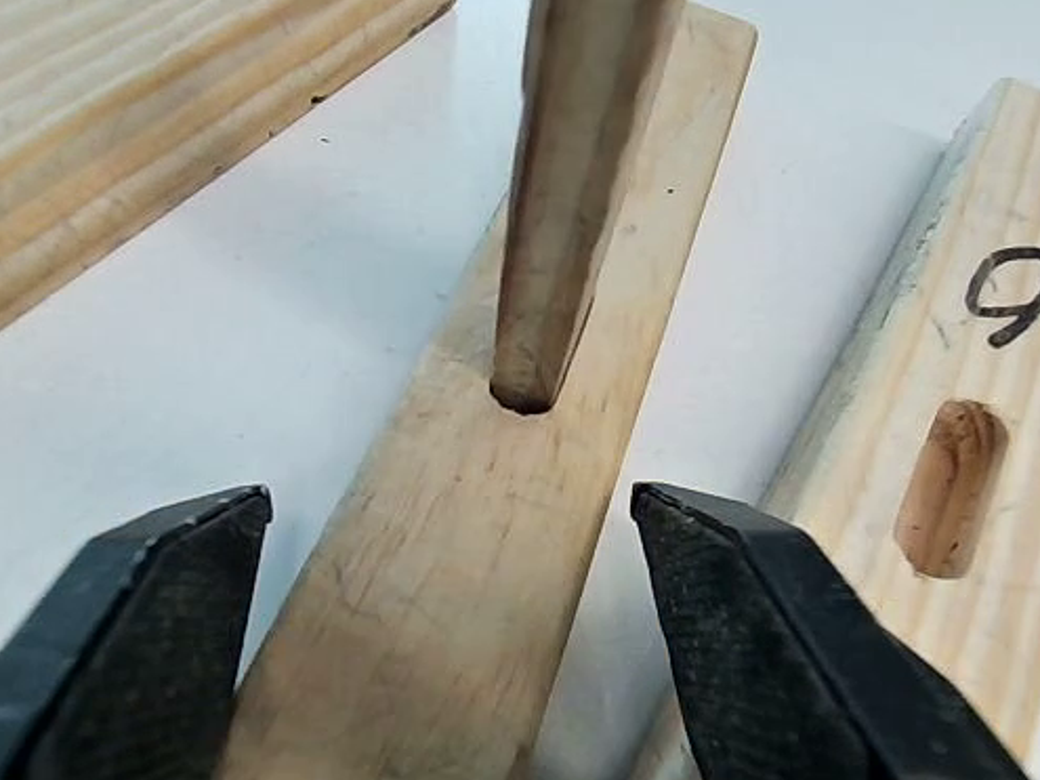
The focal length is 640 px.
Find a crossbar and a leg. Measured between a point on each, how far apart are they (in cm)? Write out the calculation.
Crossbar: pixel (589, 150), depth: about 6.5 cm
Leg: pixel (431, 673), depth: about 8.8 cm
Gap in the image plane: about 6.2 cm
Depth gap = 8.8 - 6.5 = 2.3 cm
Straight-line distance = sqrt(gap in the image plane^2 + depth gap^2) = sqrt(6.2^2 + 2.3^2) = 6.6 cm
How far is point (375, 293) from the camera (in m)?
0.140
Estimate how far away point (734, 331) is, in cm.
13.9
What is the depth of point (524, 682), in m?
0.089
